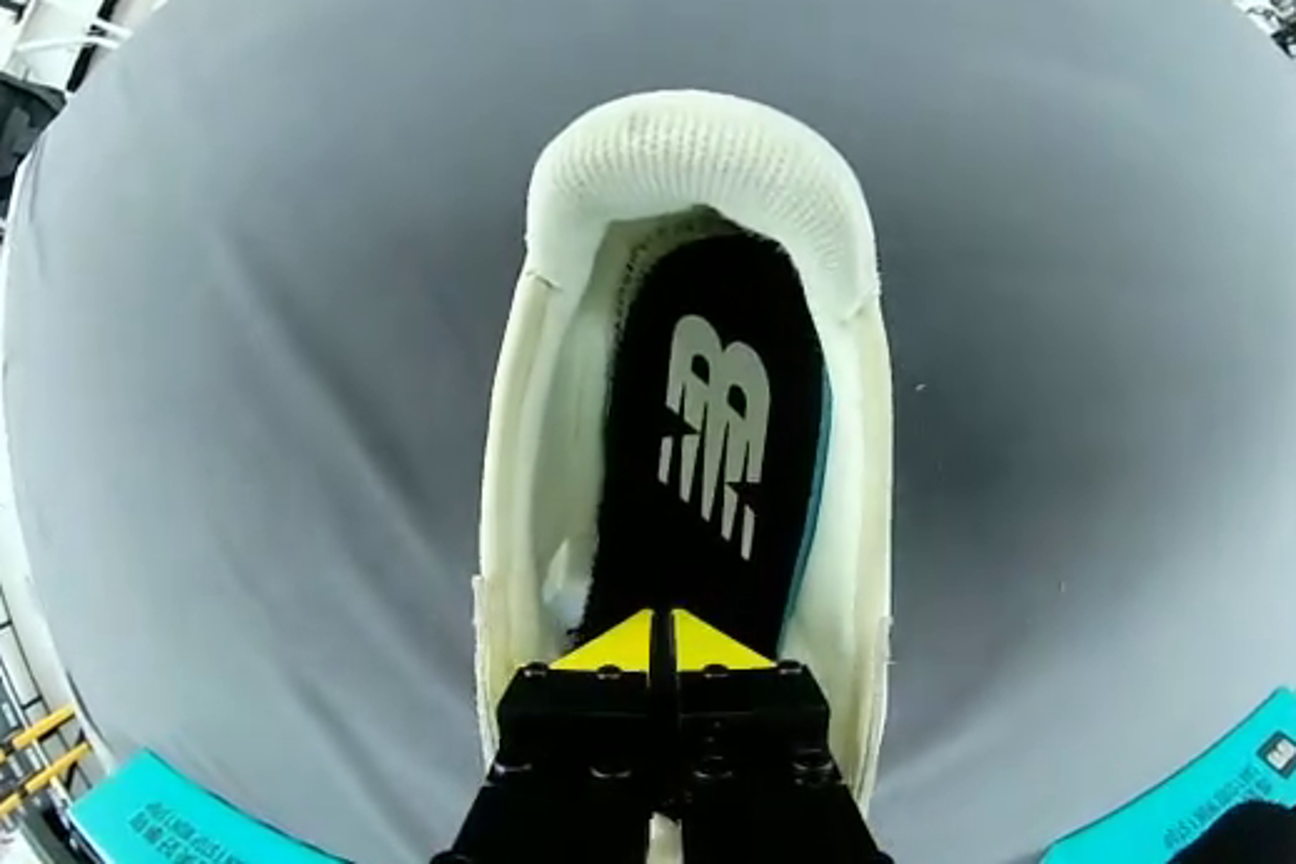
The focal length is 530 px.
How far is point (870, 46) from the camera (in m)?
0.16
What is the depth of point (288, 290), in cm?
17.6
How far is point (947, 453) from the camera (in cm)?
16.9
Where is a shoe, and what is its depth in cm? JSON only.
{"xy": [687, 438], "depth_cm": 12.6}
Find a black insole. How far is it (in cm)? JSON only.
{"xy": [715, 393], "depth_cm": 12.3}
